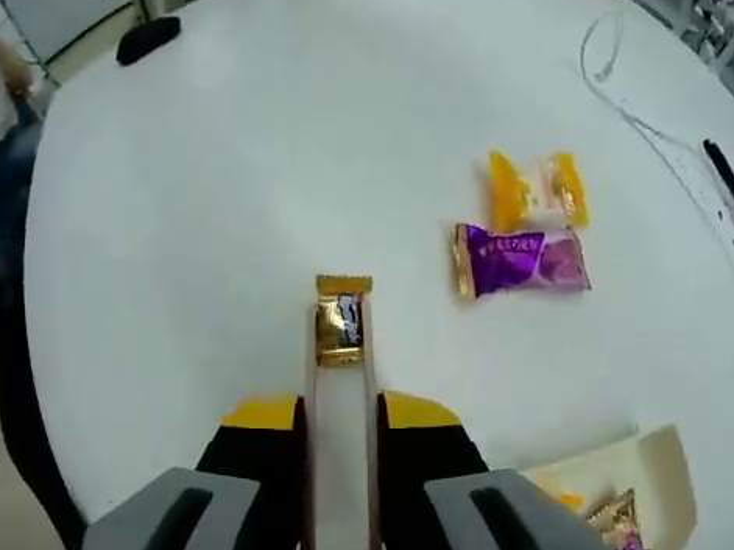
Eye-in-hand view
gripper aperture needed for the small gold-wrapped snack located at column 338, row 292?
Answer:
0.8 in
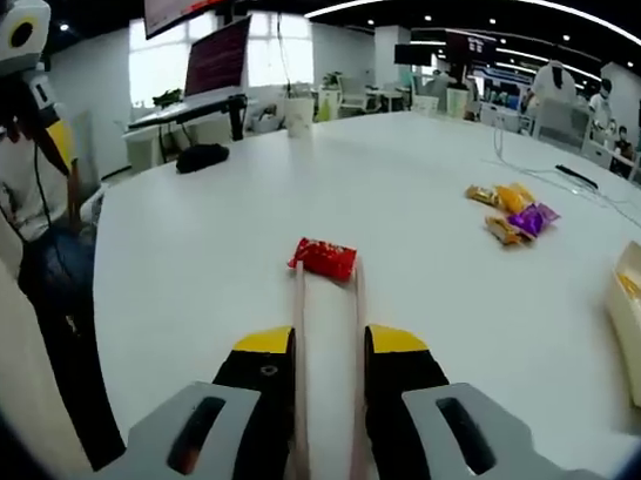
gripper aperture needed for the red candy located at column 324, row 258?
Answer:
0.9 in
